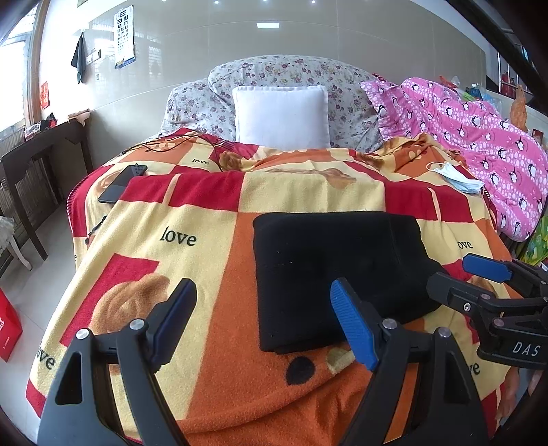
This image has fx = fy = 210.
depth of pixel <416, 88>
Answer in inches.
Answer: Approx. 31.8 inches.
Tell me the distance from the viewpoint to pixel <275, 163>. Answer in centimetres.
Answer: Approx. 59.3 centimetres.
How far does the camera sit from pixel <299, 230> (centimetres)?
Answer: Approx. 20.9 centimetres.
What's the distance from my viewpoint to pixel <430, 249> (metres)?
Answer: Approx. 0.252 metres.
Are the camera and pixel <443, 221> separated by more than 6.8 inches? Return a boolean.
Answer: True
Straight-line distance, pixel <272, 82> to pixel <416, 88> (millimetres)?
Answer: Approx. 887 millimetres.
